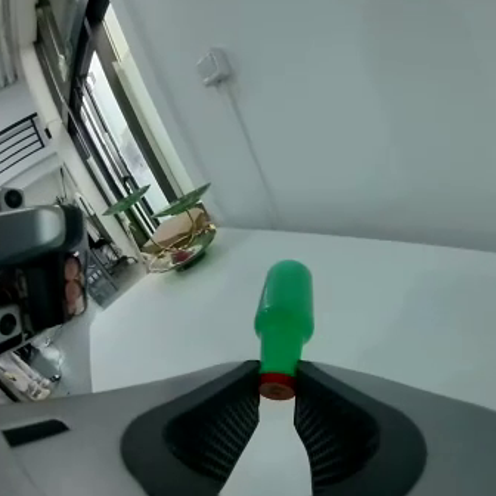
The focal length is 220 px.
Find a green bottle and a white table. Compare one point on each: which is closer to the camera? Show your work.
Green bottle: at (285, 307), depth ≈ 11.9 cm
White table: at (477, 316), depth ≈ 21.9 cm
Compare the depths: 11.9 < 21.9
Closer to the camera: green bottle
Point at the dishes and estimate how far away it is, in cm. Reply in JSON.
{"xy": [185, 256], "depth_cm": 65.1}
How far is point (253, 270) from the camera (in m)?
0.506
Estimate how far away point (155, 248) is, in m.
0.942
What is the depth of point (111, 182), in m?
2.525
